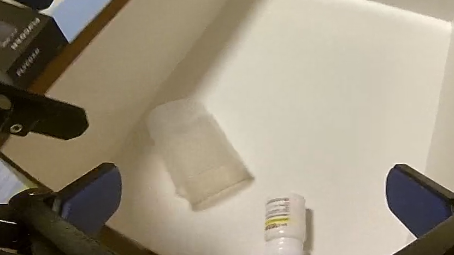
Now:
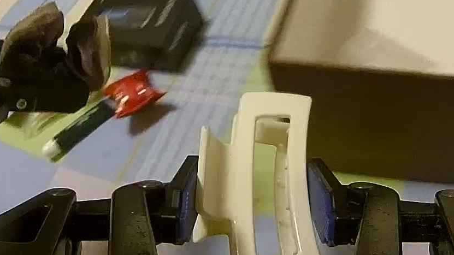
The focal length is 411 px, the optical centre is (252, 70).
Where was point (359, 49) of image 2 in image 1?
[182, 115]
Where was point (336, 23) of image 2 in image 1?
[175, 79]
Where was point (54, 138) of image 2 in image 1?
out of view
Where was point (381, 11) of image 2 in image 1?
[231, 73]
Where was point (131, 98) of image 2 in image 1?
out of view
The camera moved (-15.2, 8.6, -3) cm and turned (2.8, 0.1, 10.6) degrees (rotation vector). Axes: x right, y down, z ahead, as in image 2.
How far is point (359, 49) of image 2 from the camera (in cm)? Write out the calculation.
In image 1: (182, 115)
Lens distortion: small
Corrected for the turn = (182, 115) rotated by (-2.8, -0.1, -10.6) degrees = (192, 148)
Parallax in x = 192 - 359 = -167 px
Pixels from centre = 192 - 252 = -60 px
Depth = (focal length * move right - pixels from centre * move ahead) / parallax = (411 * (-15.2) - (-60) * (-3)) / (-167) = (-6247.2 - 180) / (-167) = -6427.2 / (-167) = 38.5 cm
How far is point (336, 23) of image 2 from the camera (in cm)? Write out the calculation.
In image 1: (175, 79)
Lens distortion: small
Corrected for the turn = (175, 79) rotated by (-2.8, -0.1, -10.6) degrees = (179, 113)
Parallax in x = 179 - 336 = -157 px
Pixels from centre = 179 - 252 = -73 px
Depth = (focal length * move right - pixels from centre * move ahead) / parallax = (411 * (-15.2) - (-73) * (-3)) / (-157) = (-6247.2 - 219) / (-157) = -6466.2 / (-157) = 41.2 cm
